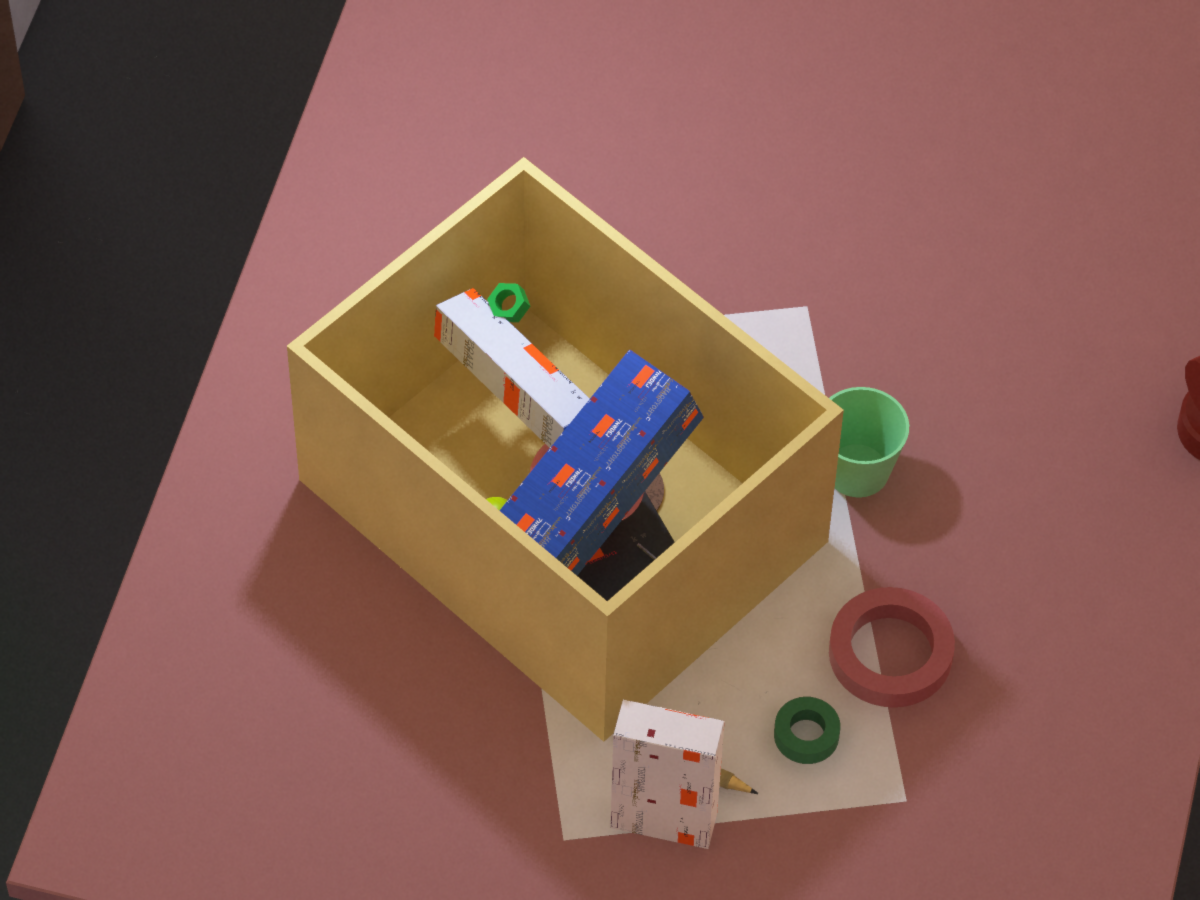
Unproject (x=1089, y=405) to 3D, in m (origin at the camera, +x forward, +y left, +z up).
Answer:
(3.752, -0.468, 0.043)

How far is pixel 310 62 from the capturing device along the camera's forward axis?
5.168m

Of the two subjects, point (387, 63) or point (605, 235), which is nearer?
point (605, 235)

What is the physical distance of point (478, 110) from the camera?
3.939 m

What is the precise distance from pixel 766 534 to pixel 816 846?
282 millimetres

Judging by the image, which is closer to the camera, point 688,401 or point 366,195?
point 688,401

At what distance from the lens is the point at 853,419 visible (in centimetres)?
369.3

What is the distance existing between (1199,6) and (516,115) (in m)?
0.714

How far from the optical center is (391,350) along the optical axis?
11.964ft

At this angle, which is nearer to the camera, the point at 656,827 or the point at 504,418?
the point at 656,827

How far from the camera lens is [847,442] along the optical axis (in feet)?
12.186

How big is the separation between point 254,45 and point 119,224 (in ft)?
1.100

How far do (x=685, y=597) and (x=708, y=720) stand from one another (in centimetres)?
15.0

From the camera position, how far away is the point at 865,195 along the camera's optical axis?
3.886 meters

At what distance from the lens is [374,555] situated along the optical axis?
3.648 m

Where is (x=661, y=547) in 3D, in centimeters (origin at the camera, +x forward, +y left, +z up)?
(361.0, -5.7, -9.0)

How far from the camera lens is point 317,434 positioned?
3.587 m
